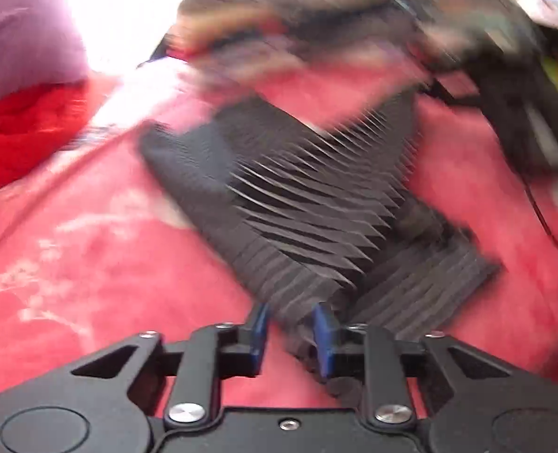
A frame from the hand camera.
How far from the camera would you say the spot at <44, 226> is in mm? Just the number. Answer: 339
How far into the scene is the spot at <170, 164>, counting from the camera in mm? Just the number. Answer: 348
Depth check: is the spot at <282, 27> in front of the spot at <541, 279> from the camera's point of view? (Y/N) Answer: N
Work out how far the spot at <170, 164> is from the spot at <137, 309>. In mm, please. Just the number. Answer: 168
